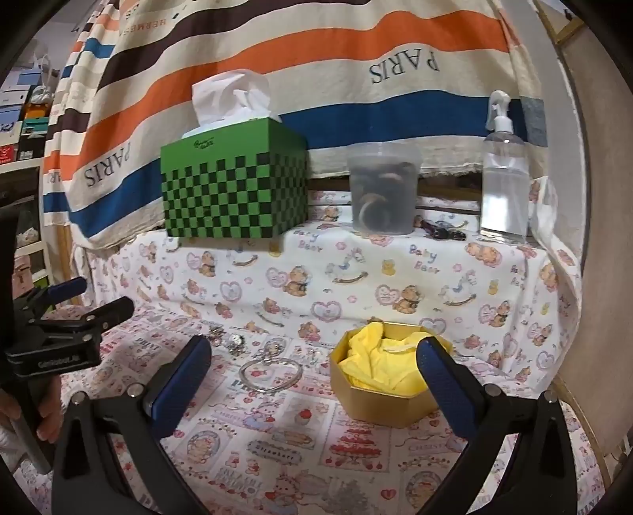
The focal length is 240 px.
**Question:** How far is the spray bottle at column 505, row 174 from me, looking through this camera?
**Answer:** approx. 8.8 inches

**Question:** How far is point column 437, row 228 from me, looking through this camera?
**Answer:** approx. 10.0 inches

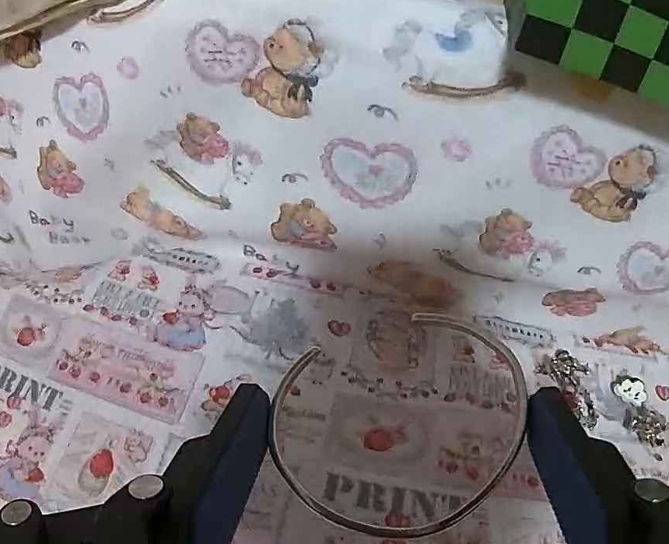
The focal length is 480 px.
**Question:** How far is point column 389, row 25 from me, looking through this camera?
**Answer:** approx. 5.6 inches

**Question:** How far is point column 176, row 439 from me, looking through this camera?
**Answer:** approx. 6.9 inches

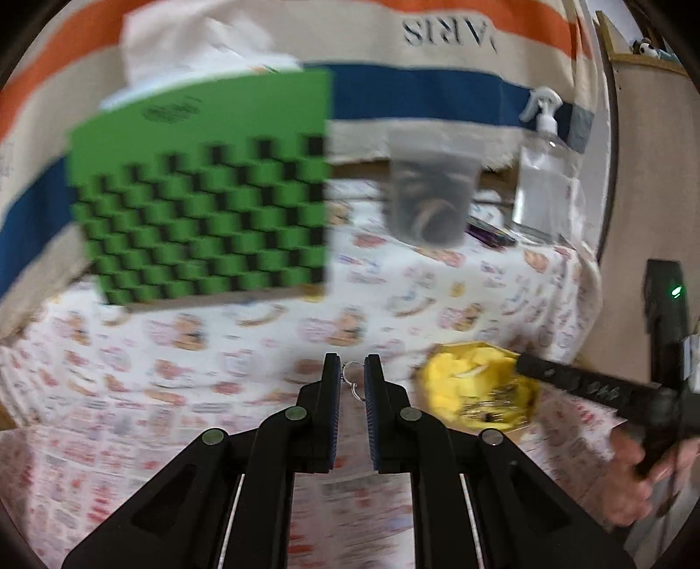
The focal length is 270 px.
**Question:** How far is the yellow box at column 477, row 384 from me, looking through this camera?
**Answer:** approx. 9.5 inches

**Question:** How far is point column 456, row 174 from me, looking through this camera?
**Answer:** approx. 7.8 inches

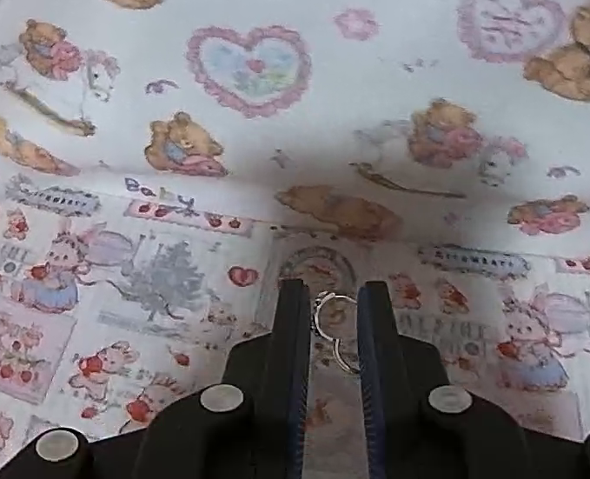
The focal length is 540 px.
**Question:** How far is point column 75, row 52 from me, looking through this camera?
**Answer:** approx. 6.1 inches

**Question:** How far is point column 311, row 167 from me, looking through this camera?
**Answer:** approx. 6.8 inches

